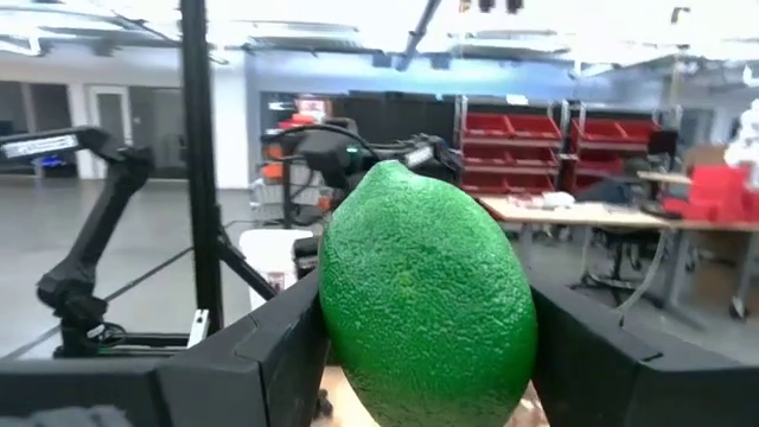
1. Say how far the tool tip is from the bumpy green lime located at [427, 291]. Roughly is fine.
About 3 centimeters.
